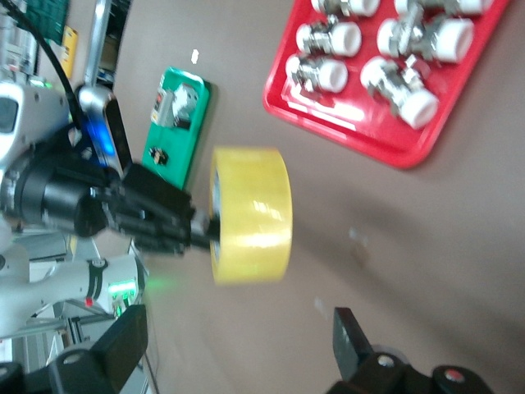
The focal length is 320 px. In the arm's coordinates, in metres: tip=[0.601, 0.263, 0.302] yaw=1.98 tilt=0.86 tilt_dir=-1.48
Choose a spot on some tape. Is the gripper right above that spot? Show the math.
Tape: at (250, 213)
Spot straight below the gripper: (448, 268)
Offset right in the image ≈ -0.075 m
Offset up in the image ≈ 0.060 m
Image right, in the arm's axes = (cos(yaw), sin(yaw)) = (cos(1.98), sin(1.98)) = (-0.398, 0.917)
Image up, in the arm's axes = (-sin(yaw), cos(yaw)) = (-0.917, -0.398)
Move = offset right × image right + offset up × image up = -0.075 × (-0.398, 0.917) + 0.060 × (-0.917, -0.398) = (-0.025, -0.093) m
Goal = tip + move = (0.601, 0.263) + (-0.025, -0.093) = (0.576, 0.170) m
Distance to move = √((-0.025)² + (-0.093)²) = 0.096 m
Lined up (within 0.02 m)? 0.096 ≥ 0.02, so no
